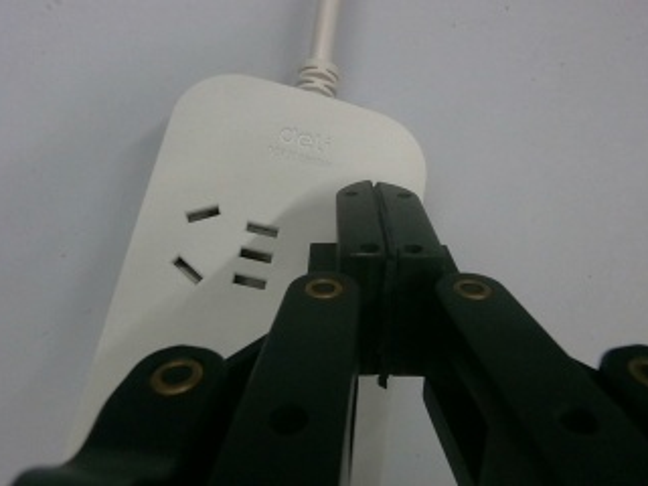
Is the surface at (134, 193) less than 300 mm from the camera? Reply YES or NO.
YES
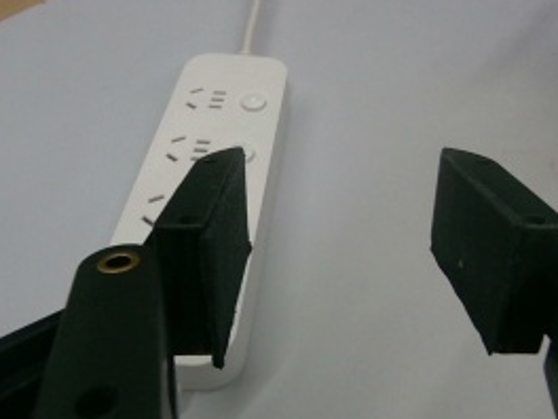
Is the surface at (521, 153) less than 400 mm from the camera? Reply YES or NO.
YES
